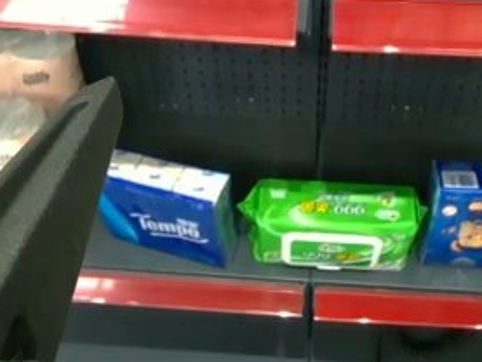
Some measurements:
In this image, the depth of the blue box at column 164, row 199 is roughly 59.2 centimetres.
In this image, the depth of the green wipes pack is roughly 62.3 centimetres.
The green wipes pack measures 9.6 centimetres across.
In real life, the green wipes pack is about 18.0 centimetres long.
